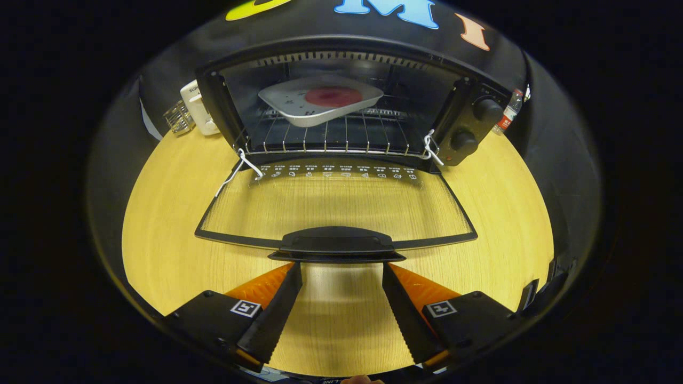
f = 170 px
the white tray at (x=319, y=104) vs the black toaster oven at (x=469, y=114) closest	The black toaster oven
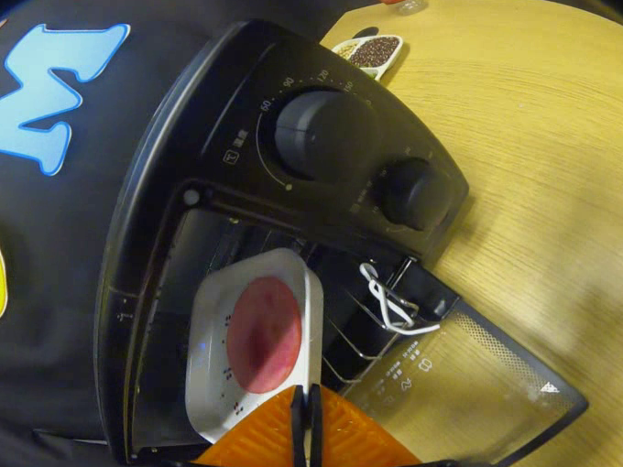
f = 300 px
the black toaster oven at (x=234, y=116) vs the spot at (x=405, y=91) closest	The black toaster oven at (x=234, y=116)
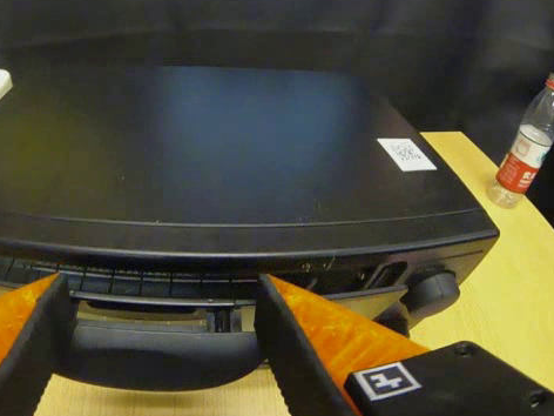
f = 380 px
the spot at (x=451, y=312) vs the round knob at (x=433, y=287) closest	The round knob at (x=433, y=287)
